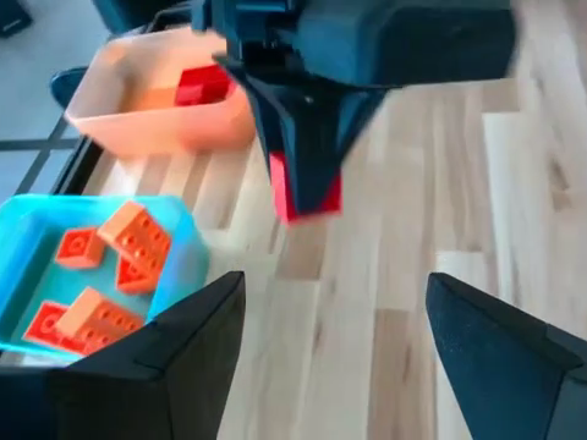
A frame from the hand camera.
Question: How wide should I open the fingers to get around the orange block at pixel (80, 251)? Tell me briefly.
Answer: Somewhere near 4.1 centimetres.

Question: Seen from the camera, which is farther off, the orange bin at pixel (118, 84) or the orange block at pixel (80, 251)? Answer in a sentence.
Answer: The orange bin is further.

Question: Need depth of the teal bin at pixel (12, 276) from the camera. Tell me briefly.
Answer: 35.1 centimetres.

